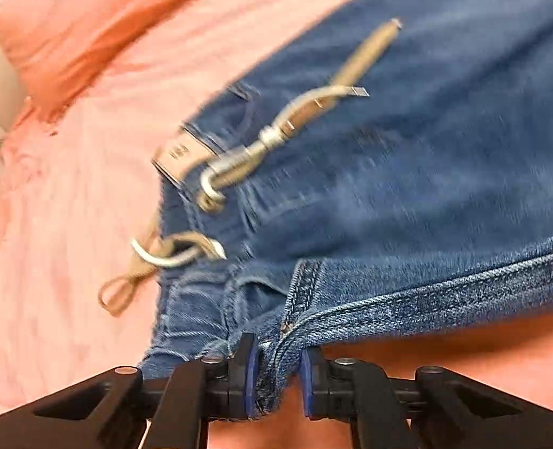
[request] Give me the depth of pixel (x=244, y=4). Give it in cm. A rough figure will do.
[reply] Close to 51 centimetres.
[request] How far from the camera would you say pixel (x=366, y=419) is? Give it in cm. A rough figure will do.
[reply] 7 centimetres or so.
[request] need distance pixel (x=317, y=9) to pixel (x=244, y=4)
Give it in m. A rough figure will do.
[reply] Somewhere around 0.16 metres.
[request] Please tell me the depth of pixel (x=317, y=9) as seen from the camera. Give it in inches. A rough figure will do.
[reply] 16 inches, roughly.
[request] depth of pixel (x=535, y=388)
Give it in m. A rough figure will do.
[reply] Its depth is about 0.15 metres.
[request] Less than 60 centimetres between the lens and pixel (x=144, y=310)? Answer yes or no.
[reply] Yes
